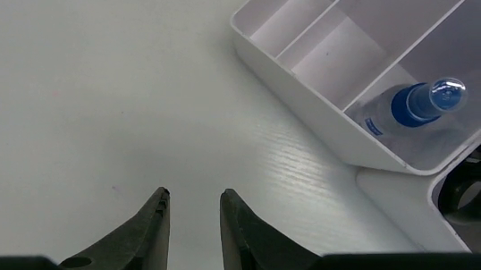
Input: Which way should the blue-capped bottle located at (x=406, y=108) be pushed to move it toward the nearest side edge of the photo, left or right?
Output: right
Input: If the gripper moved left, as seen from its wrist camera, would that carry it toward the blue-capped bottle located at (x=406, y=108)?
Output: no
